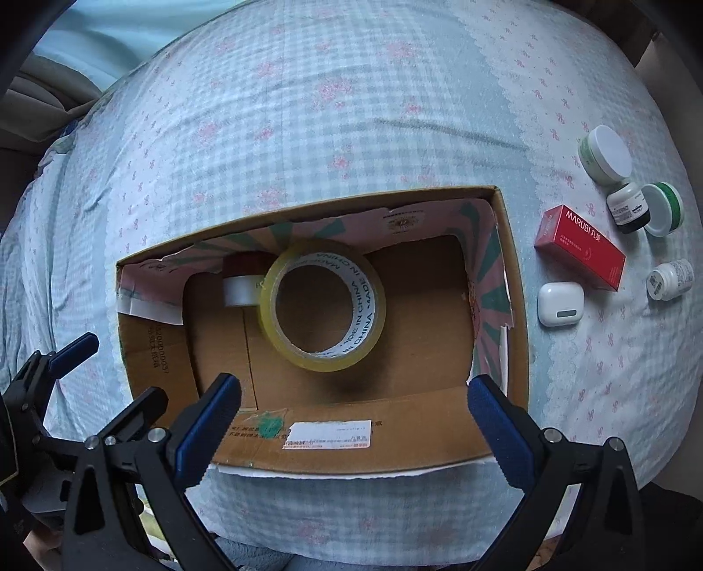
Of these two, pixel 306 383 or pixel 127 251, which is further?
pixel 127 251

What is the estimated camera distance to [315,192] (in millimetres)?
241

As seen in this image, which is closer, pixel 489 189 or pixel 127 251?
pixel 489 189

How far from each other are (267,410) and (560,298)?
301 mm

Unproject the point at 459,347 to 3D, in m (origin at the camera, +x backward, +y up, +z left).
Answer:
(-0.223, -0.043, -0.096)

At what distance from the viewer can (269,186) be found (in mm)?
247

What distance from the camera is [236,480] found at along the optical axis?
0.262 metres

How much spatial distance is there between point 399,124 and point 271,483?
0.418 m

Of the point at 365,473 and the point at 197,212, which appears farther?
the point at 197,212

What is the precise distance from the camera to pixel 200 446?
7.1 cm

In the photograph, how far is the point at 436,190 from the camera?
13.5cm

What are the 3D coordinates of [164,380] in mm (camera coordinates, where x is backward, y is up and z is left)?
(-213, -80, 186)

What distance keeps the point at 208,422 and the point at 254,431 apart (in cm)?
13.6

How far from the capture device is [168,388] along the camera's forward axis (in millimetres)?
213

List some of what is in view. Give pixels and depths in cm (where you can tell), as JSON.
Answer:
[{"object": "green lid", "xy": [663, 209]}, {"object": "yellow tape roll", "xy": [281, 334]}, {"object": "white earbud case", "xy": [560, 303], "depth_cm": 19.9}, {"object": "white-lidded green jar", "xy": [606, 153]}, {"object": "red carton", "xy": [579, 247], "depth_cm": 17.2}, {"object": "open cardboard box", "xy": [514, 316], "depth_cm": 13.3}]

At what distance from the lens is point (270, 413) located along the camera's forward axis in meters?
0.224

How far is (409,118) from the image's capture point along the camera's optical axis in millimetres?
221

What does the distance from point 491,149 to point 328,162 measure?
0.538 feet
